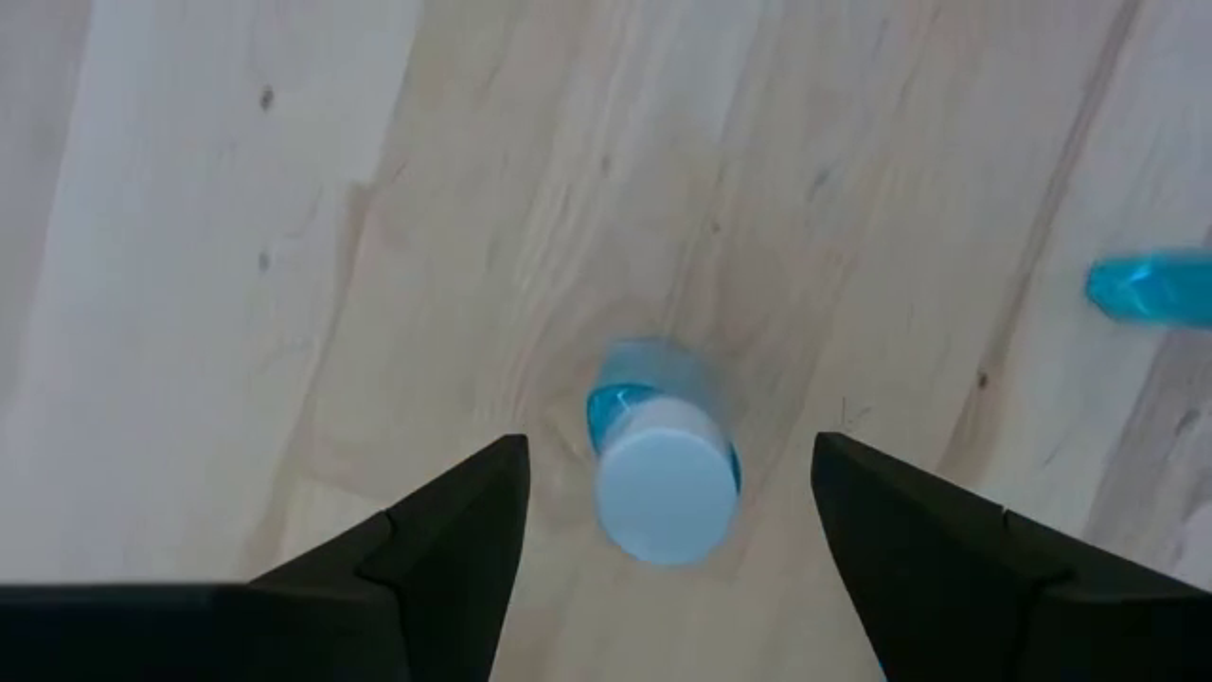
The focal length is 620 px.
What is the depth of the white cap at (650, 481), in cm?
9.7
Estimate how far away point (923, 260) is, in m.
0.174
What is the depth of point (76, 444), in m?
0.179
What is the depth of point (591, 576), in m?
0.184
